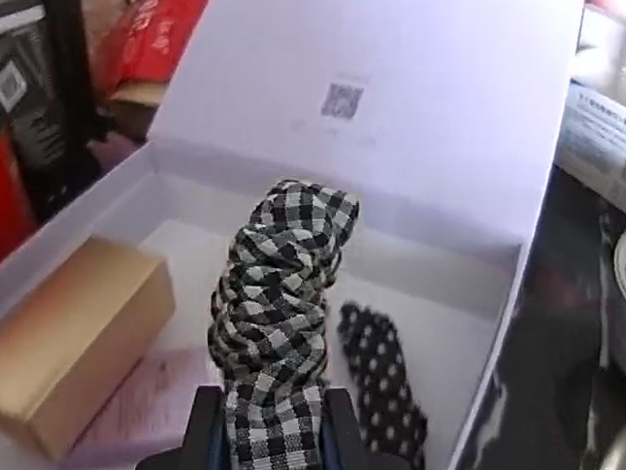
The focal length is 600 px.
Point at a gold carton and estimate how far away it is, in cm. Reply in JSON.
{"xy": [72, 342], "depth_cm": 23.3}
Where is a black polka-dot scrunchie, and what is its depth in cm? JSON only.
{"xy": [382, 371], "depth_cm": 24.6}
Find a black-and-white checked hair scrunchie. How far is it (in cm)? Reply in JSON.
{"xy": [280, 293], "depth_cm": 12.3}
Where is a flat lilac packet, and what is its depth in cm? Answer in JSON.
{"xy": [140, 410], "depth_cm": 24.9}
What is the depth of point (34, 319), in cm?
24.2
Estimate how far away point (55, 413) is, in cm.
22.1
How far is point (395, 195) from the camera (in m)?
0.283
